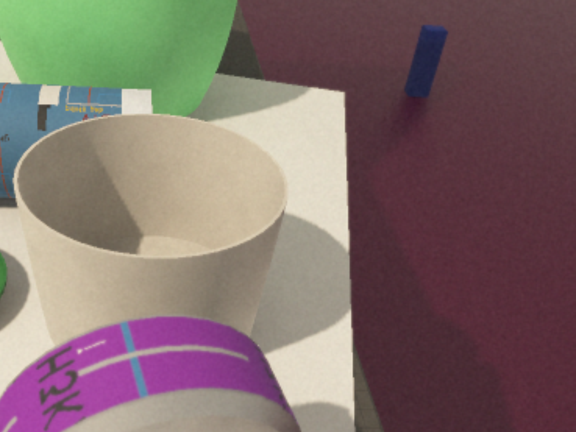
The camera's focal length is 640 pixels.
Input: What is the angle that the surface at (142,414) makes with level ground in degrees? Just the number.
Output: 46
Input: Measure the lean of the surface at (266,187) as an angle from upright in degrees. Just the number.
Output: 4
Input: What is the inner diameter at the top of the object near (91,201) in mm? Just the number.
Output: 101
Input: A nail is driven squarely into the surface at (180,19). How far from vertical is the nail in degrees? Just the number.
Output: 86
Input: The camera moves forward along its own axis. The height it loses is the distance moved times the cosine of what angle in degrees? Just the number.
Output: 56
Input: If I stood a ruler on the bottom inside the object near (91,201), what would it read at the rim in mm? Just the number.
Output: 63
